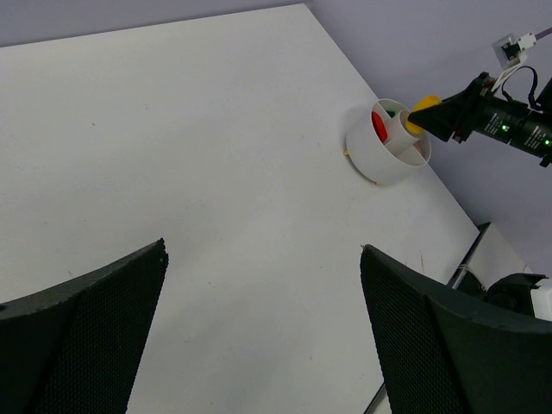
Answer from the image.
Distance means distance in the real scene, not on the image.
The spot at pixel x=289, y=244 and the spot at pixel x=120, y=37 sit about 16.8 in from each other.
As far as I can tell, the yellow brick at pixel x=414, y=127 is 23.7 in from the camera.
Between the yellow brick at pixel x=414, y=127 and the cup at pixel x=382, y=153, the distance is 3.1 in.
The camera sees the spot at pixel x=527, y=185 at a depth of 28.4 in.
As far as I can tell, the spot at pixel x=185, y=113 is 21.1 in from the camera.
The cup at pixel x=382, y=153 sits 23.4 in from the camera.
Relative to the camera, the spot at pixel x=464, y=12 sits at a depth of 25.6 in.
